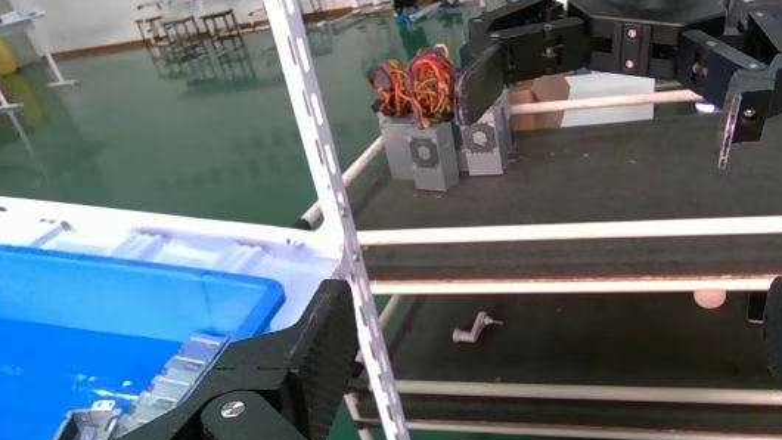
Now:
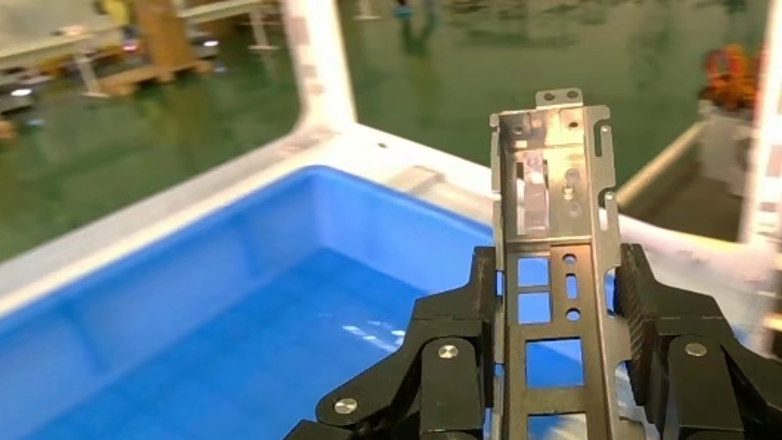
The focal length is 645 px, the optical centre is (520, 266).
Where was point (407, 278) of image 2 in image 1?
[18, 315]
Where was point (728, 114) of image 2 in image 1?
[398, 121]
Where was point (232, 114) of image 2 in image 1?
out of view
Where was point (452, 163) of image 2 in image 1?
[77, 210]
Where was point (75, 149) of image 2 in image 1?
out of view
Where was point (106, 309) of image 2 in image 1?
out of view
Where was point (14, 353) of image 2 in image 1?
out of view
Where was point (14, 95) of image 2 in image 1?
out of view
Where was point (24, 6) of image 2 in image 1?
out of view
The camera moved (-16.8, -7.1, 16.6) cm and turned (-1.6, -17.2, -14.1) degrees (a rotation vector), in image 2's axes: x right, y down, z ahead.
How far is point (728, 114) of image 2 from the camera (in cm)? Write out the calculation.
Same point in image 1: (398, 121)
Lens distortion: small
With the camera's turn undone = (398, 121) rotated by (1.6, 17.2, 14.1) degrees = (633, 101)
Disparity in x = 633 - 728 = -95 px
Pixels from centre = 633 - 520 = 113 px
Depth = (focal length · move right - pixels from centre · move ahead) / disparity = (645 · (-16.8) - 113 · 16.6) / (-95) = (-10836 - 1875.8) / (-95) = -12711.8 / (-95) = 133.8 cm
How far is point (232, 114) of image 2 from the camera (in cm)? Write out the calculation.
Same point in image 1: out of view, so can't triangulate
Estimated depth ≈ 429.4 cm
